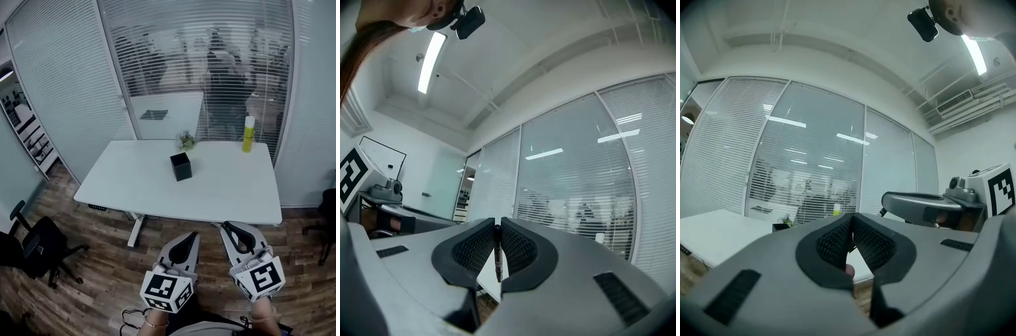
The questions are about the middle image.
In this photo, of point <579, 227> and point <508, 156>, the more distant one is point <508, 156>.
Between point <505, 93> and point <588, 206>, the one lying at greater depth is point <505, 93>.
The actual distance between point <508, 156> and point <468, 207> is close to 4ft.
